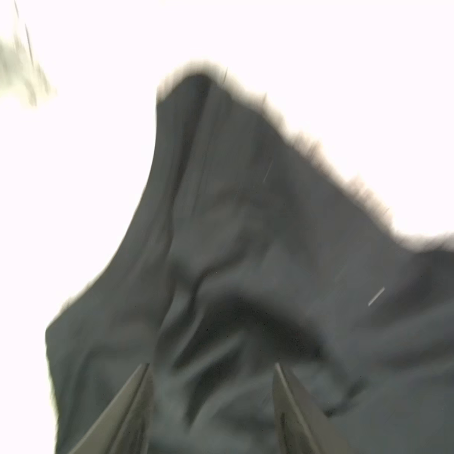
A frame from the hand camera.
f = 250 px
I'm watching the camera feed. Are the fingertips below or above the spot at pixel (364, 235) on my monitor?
below
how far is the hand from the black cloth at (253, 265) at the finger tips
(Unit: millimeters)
~116 millimeters
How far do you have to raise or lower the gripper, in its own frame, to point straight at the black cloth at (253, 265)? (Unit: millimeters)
27 millimeters down
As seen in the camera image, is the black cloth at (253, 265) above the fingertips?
yes
